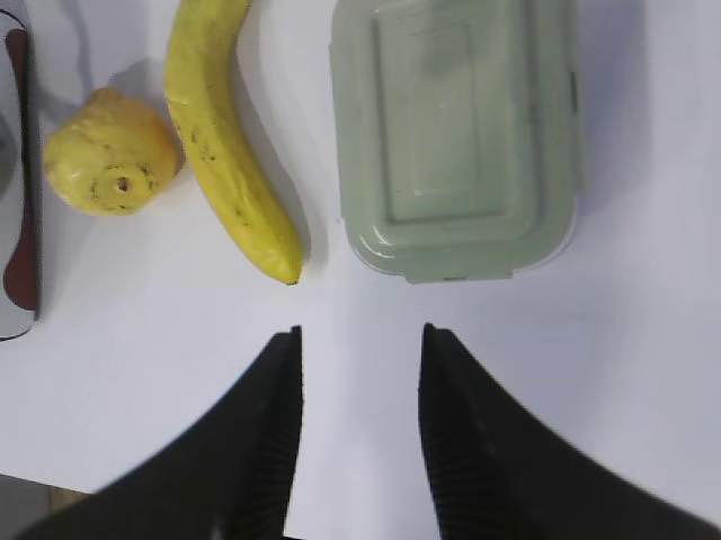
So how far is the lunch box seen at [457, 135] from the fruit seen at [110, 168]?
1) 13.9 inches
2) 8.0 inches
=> 2
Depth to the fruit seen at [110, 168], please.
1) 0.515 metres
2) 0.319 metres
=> 2
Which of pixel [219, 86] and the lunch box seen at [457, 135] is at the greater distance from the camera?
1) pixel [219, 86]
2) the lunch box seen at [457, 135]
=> 1
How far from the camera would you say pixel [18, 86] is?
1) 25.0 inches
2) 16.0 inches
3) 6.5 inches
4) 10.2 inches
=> 2
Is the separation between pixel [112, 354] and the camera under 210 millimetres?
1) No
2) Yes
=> 1
